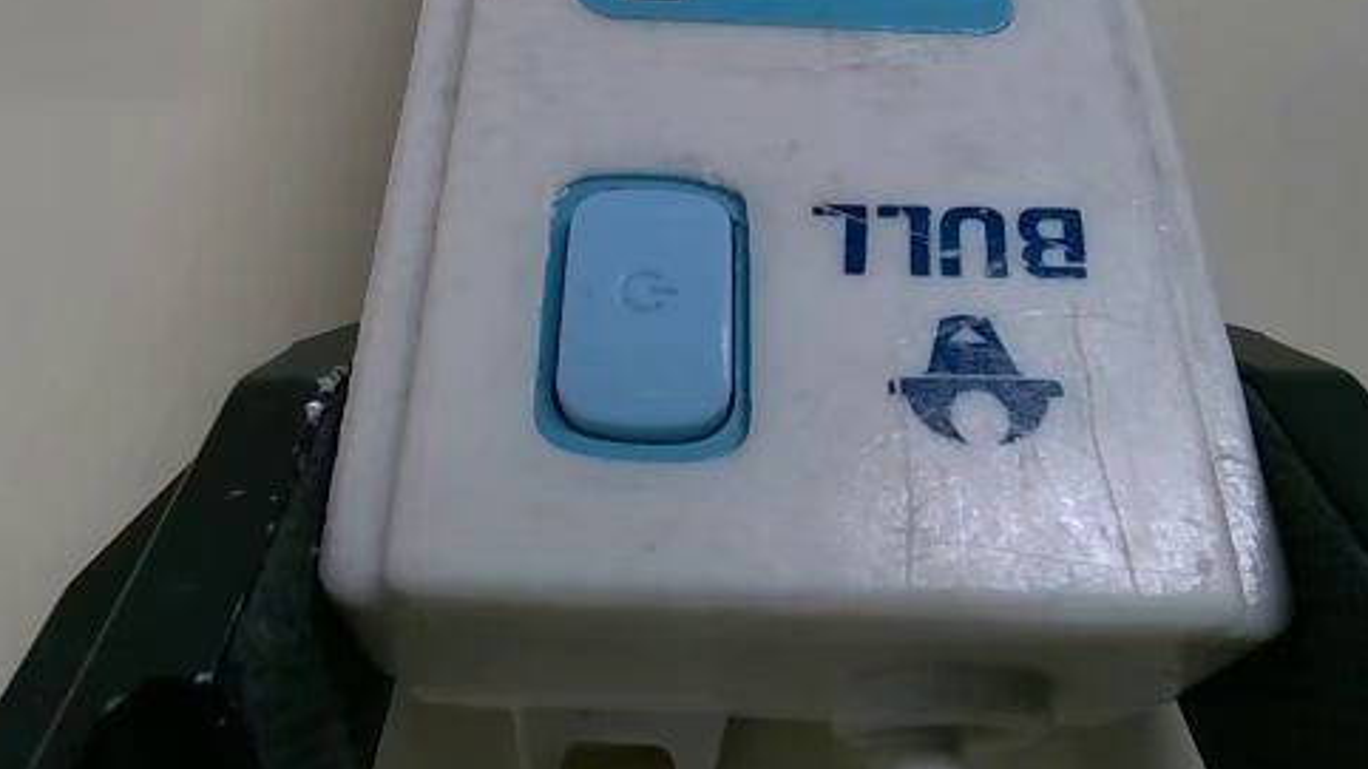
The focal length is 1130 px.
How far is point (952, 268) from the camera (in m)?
0.074
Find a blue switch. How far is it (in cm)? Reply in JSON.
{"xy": [648, 316], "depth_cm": 7.1}
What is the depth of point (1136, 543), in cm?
6.5
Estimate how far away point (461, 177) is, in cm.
7.7
